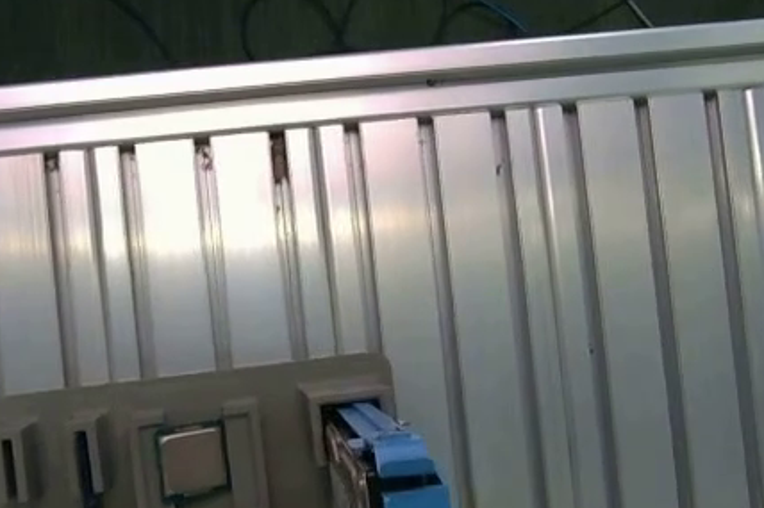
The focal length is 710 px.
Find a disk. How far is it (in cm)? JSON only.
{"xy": [388, 475], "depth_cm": 21.2}
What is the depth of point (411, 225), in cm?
38.0
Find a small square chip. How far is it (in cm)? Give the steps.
Pixel: (190, 464)
Opposite edges: (189, 431), (196, 494)
Span in the image = √((196 - 189)² + (494 - 431)²) = 63 px
Actual span ≈ 3.2 cm
Distance from the camera = focal length × actual span / span in the image = 710 × 3.2 / 63 = 36.1 cm
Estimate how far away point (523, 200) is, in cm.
38.2
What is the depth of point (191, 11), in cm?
123.1
